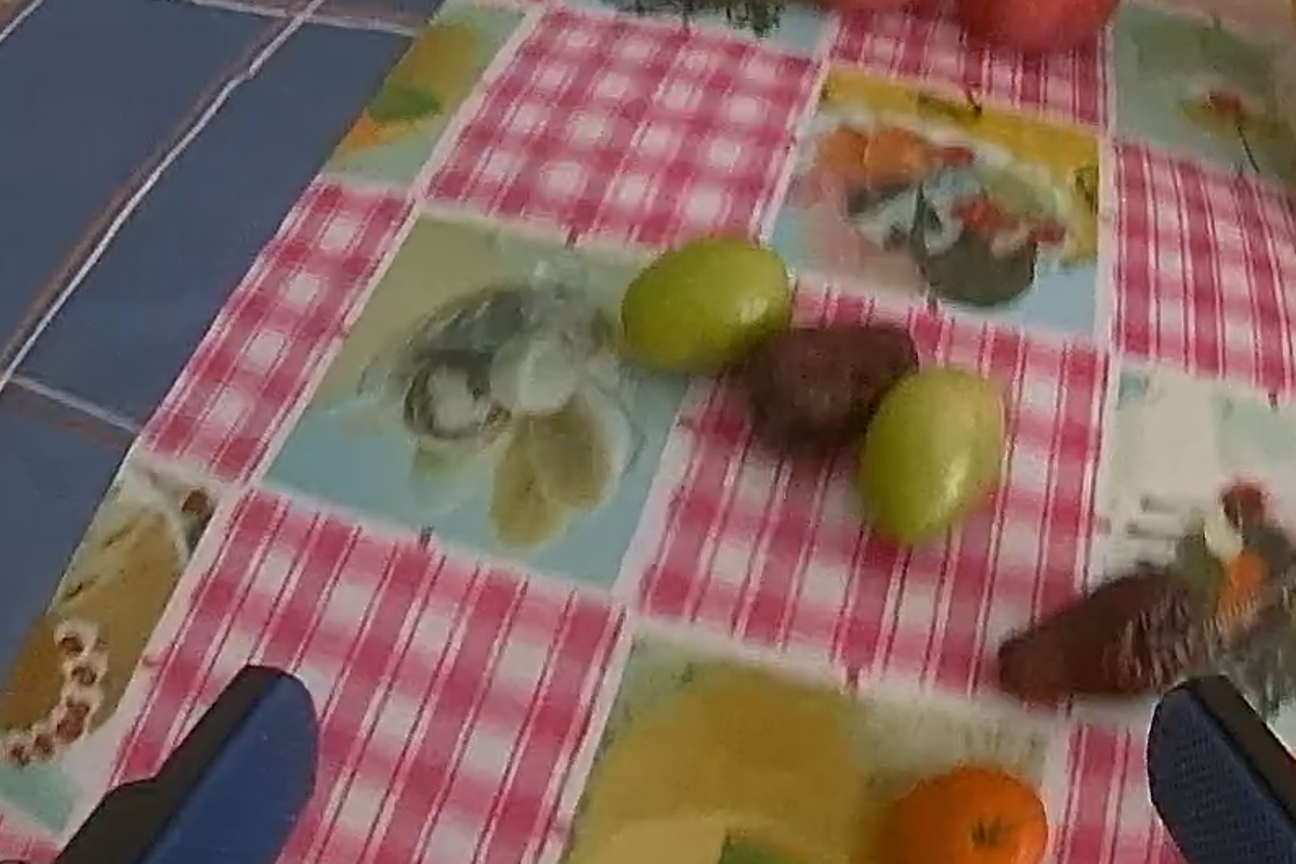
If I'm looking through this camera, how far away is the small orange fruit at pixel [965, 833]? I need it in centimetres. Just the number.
20.5
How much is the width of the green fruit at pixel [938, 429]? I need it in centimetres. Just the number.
3.8
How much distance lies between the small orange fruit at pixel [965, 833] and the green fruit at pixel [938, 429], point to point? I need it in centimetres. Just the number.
10.4
